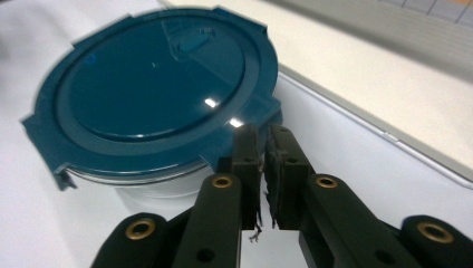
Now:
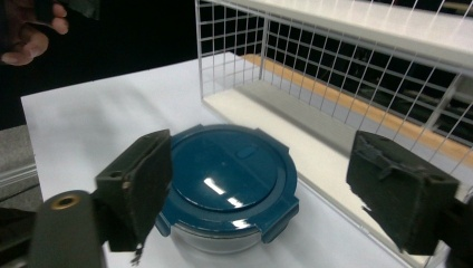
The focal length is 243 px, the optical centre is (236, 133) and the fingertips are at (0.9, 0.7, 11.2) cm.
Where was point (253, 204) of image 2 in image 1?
[204, 117]
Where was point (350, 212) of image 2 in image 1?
[371, 116]
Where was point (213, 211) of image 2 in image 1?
[130, 140]
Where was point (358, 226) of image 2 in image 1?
[381, 132]
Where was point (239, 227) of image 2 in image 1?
[172, 163]
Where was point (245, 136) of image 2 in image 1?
[196, 20]
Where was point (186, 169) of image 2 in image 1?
[94, 81]
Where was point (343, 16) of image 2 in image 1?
out of view
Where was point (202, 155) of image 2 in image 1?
[122, 58]
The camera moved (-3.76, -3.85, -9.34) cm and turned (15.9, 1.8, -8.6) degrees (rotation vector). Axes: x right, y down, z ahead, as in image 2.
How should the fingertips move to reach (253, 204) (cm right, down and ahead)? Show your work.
Match in image 1: (204, 117)
Lens distortion: small
Without the rotation = (204, 117) rotated by (-15.9, -1.8, 8.6) degrees = (193, 180)
Disparity in x = 193 - 253 = -60 px
Pixels from centre = 193 - 236 = -43 px
Depth = (focal length · move right - pixels from centre · move ahead) / disparity = (243 · (-3.76) - (-43) · (-9.34)) / (-60) = (-913.68 - 401.62) / (-60) = -1315.3 / (-60) = 21.9 cm
Right of the camera = (x - centre x) · depth / focal length = (253 - 236) · 21.9 / 243 = 1.5 cm
Down from the camera = (y - centre y) · depth / focal length = (204 - 133) · 21.9 / 243 = 6.4 cm
From the fingertips = (right, down, depth) - fingertips = (1.5, 6.4, 21.9) - (0.9, 0.7, 11.2) = (0.6, 5.7, 10.7) cm
Would the fingertips close on that exact spot? no
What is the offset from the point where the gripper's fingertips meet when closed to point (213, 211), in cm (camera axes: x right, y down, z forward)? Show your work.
Match in image 1: (130, 140)
Lens distortion: small
Without the rotation = (130, 140) rotated by (-15.9, -1.8, 8.6) degrees = (111, 192)
Disparity in x = 111 - 213 = -102 px
Pixels from centre = 111 - 236 = -125 px
Depth = (focal length · move right - pixels from centre · move ahead) / disparity = (243 · (-3.76) - (-125) · (-9.34)) / (-102) = (-913.68 - 1167.5) / (-102) = -2081.18 / (-102) = 20.4 cm
Right of the camera = (x - centre x) · depth / focal length = (213 - 236) · 20.4 / 243 = -1.9 cm
Down from the camera = (y - centre y) · depth / focal length = (211 - 133) · 20.4 / 243 = 6.5 cm
From the fingertips = (right, down, depth) - fingertips = (-1.9, 6.5, 20.4) - (0.9, 0.7, 11.2) = (-2.8, 5.8, 9.2) cm
Would the fingertips close on that exact spot? no
